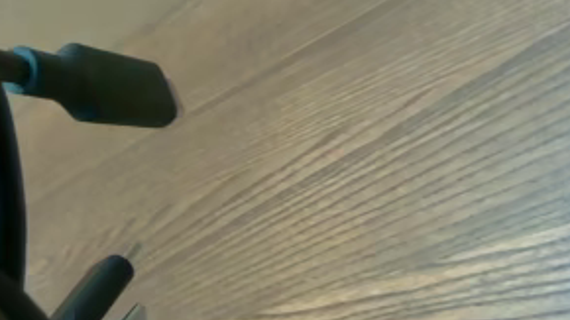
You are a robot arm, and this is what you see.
Can you tell how far the spot at <348, 297> is from the camera? In centimeters, please. Round it. Reply in plain English. Answer: Close to 41 cm.
Need the closer of the spot at <61, 279> and the spot at <372, 112> to the camera. Reply in plain English. Answer: Looks like the spot at <372, 112>.
does the camera sit more than 100 cm from the spot at <234, 34>
True or false? Answer: false
Is the spot at <46, 140> more remote from the camera than the spot at <284, 236>? True or false? Answer: true
depth of the spot at <48, 211>
In centimeters, please. Round it. Reply in plain English. Answer: About 70 cm.
